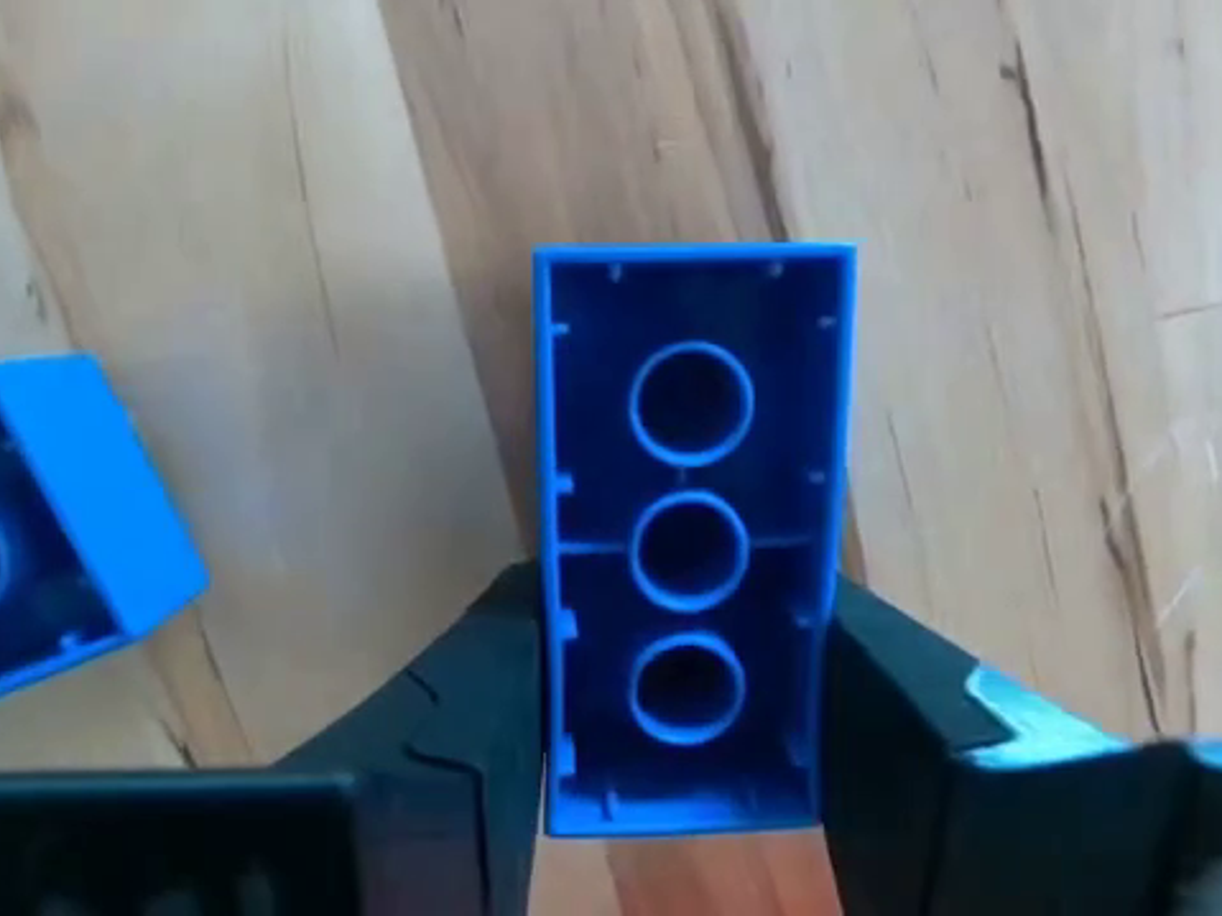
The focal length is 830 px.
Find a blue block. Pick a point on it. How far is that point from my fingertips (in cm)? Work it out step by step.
Where the fingertips would meet: at (668, 597), depth ≈ 10.9 cm
Blue block: at (692, 332), depth ≈ 8.5 cm
Ahead = object depth − fingertip depth = 8.5 − 10.9 = -2.4 cm
Right of the fingertips ≈ 0.0 cm
Down from the fingertips ≈ -3.1 cm
Total distance = √(ahead² + right² + down²) = √((-2.4)² + 0.0² + (-3.1)²) = 3.9 cm
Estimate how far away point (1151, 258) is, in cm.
10.6
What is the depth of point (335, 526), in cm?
11.0
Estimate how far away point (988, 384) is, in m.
0.109
